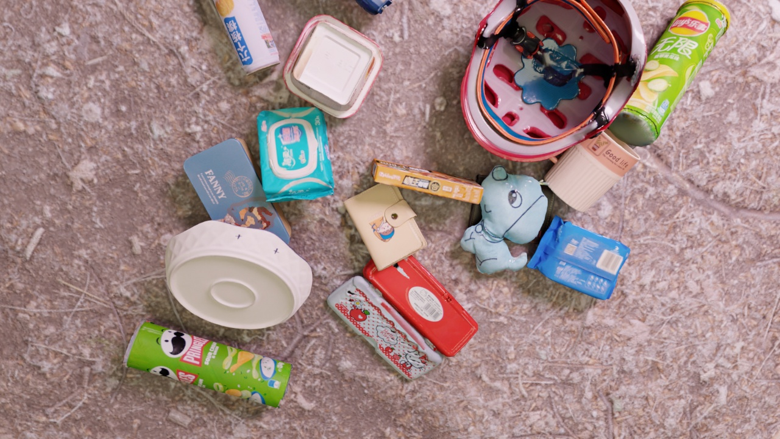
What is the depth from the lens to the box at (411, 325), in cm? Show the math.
Edge pixels: (366, 264), (456, 353)
True span parallel to the image plane ≈ 19.5 cm
Span in the image = √((456 − 366)² + (353 − 264)²) = 127 px
Focal length ≈ 560 px
Distance from the camera = focal length × true span / span in the image = 560 × 19.5 / 127 = 86.0 cm
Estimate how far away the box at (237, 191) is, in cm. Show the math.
Edge pixels: (229, 138), (286, 243)
True span parallel to the image plane ≈ 16.8 cm
Span in the image = √((286 − 229)² + (243 − 138)²) = 119 px
Distance from the camera = focal length × true span / span in the image = 560 × 16.8 / 119 = 79.1 cm
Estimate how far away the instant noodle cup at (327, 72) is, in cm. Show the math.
Edge pixels: (294, 45), (371, 88)
True span parallel to the image plane ≈ 11.5 cm
Span in the image = √((371 − 294)² + (88 − 45)²) = 88 px
Distance from the camera = focal length × true span / span in the image = 560 × 11.5 / 88 = 73.2 cm
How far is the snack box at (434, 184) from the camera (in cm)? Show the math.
Edge pixels: (371, 169), (482, 194)
True span parallel to the image plane ≈ 16.1 cm
Span in the image = √((482 − 371)² + (194 − 169)²) = 114 px
Distance from the camera = focal length × true span / span in the image = 560 × 16.1 / 114 = 79.1 cm
